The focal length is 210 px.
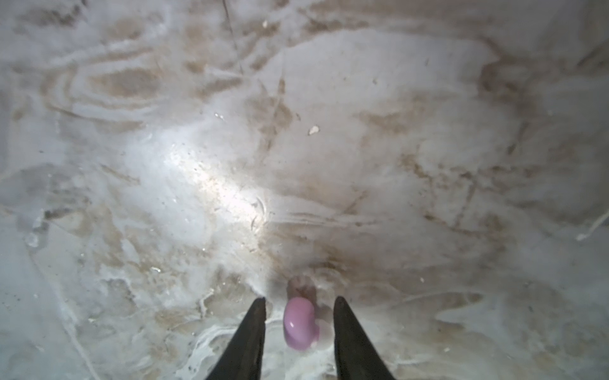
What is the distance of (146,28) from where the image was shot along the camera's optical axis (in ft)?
0.248

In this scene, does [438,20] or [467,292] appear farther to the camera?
[467,292]

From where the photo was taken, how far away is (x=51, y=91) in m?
0.086

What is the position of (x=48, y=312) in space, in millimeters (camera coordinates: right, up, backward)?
(-146, -68, -123)

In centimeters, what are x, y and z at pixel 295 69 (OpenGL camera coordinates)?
(-0.2, 3.9, -7.5)

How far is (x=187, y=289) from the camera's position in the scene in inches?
4.23

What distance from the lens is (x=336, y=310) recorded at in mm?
88

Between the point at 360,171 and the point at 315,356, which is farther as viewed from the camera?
the point at 315,356

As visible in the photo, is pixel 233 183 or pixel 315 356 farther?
pixel 315 356

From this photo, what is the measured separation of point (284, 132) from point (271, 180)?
0.74 inches

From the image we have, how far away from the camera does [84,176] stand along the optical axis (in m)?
0.095

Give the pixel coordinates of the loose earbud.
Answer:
(298,324)

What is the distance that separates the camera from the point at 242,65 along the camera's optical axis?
7.6 cm

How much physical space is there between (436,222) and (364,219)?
0.028m

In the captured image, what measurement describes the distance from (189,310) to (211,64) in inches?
4.36

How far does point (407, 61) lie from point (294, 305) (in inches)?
3.94

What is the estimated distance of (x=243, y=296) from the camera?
10.5cm

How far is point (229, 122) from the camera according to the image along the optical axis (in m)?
0.082
